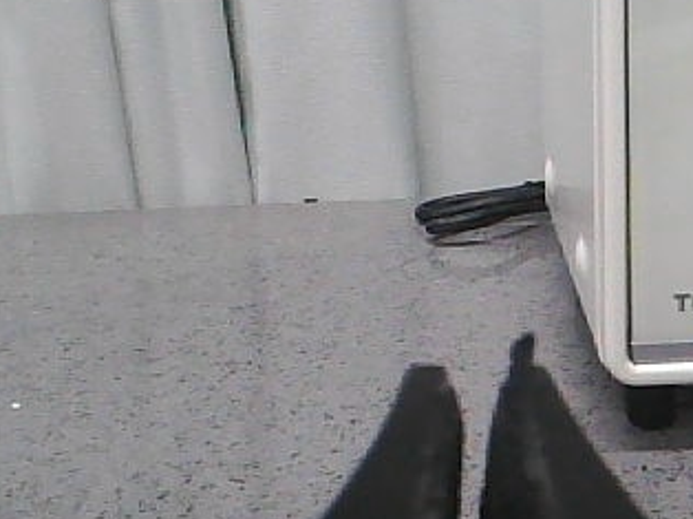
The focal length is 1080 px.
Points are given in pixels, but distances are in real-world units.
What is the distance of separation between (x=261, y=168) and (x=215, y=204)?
0.038 meters

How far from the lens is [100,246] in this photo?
641 mm

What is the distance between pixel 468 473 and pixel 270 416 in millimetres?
321

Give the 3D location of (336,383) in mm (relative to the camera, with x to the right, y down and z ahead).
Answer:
(-3, 49, 445)

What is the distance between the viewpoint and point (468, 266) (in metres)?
0.560

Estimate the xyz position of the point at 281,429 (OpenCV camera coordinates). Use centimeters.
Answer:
(-2.3, 6.1, 41.4)

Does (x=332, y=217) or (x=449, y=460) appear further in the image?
(x=332, y=217)

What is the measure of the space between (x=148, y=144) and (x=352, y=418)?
1.106 feet

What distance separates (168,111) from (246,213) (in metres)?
0.081

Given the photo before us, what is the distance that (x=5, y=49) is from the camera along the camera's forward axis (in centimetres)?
69.0

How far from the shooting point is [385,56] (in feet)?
2.196

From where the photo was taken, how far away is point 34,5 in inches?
26.69

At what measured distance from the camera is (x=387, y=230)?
62.5 cm

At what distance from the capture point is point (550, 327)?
47.5cm

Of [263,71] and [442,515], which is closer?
[442,515]

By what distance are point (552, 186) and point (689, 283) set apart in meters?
0.177

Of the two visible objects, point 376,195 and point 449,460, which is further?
point 376,195

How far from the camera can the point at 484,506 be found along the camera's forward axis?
10.8 centimetres

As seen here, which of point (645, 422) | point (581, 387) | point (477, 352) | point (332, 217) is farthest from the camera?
point (332, 217)

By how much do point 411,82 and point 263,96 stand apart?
0.306ft

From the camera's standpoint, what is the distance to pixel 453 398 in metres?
0.103

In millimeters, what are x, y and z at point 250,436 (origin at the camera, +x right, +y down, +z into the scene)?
(-34, 63, 411)

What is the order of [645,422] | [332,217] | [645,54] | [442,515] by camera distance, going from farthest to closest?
[332,217] → [645,422] → [645,54] → [442,515]
